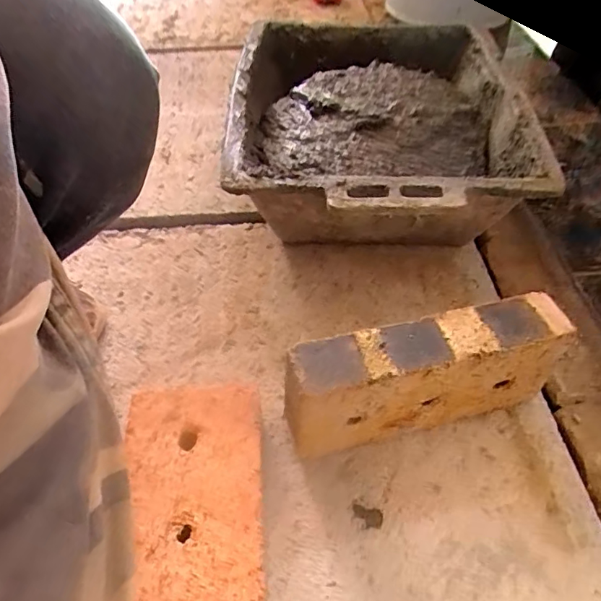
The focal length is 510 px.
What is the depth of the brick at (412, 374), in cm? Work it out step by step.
Edge pixels: (283, 407), (575, 330)
Actual size: about 26.5 cm
Size in the image = sqrt((575 - 283)^2 + (407 - 330)^2) = 302 px
Distance from the camera = focal length * actual size / size in the image = 510 * 26.5 / 302 = 44.8 cm
